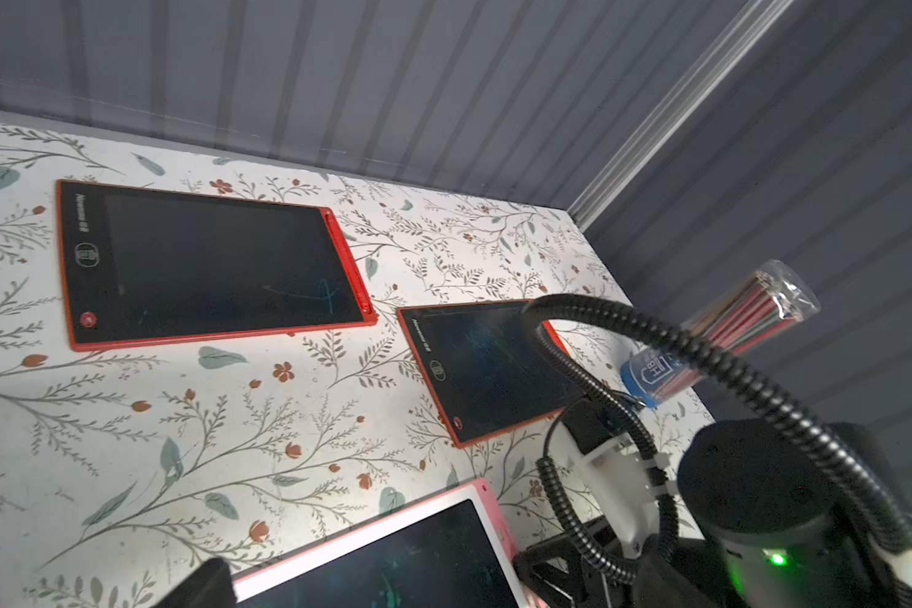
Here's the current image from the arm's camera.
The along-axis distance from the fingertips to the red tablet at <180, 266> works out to 9.8 inches.
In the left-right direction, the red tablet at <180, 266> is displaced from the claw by 7.7 inches to the left.
